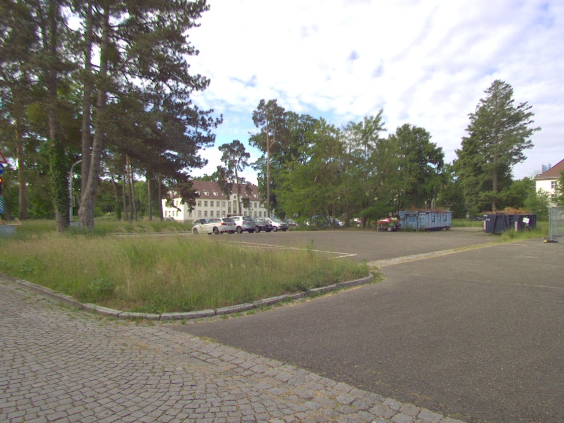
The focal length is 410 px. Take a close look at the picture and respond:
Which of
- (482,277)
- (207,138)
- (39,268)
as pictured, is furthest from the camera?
(207,138)

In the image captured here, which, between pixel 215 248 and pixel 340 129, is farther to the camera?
pixel 340 129

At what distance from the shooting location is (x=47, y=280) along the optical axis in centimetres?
923

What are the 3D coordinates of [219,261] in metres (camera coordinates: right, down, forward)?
(-1.22, 0.96, 8.01)

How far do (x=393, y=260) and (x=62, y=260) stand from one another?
1044cm

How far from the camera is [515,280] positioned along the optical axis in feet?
29.7

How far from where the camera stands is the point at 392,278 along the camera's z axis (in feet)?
33.1

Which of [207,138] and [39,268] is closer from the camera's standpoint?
[39,268]

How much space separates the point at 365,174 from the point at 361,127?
4789 mm

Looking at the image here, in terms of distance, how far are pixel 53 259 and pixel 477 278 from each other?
404 inches

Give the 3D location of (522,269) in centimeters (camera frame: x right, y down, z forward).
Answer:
(674, 157, 1130)

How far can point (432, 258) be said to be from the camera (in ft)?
47.6

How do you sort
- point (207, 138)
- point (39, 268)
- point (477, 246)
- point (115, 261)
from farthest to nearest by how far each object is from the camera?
point (207, 138)
point (477, 246)
point (39, 268)
point (115, 261)

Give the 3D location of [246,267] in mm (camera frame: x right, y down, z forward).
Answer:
(-787, 1218, 9138)

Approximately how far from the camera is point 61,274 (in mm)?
9229

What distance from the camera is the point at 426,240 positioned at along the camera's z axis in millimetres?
22990

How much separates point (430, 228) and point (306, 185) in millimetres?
11941

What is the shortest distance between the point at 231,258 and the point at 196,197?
43.4 m

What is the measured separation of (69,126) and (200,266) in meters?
22.9

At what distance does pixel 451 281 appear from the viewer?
9.27 metres

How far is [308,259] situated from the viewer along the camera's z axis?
1085cm

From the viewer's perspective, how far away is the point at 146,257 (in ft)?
33.2

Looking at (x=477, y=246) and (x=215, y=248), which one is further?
(x=477, y=246)
